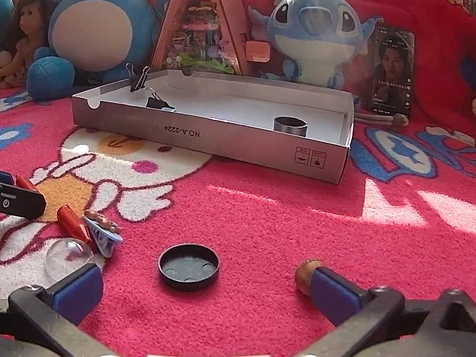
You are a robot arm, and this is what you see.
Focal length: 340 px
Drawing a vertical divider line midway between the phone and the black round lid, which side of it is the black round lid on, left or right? Left.
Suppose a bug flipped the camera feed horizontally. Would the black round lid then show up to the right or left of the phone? Right.
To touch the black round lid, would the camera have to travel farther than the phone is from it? No.
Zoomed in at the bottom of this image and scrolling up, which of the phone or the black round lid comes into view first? The black round lid.
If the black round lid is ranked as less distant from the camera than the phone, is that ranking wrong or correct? Correct.
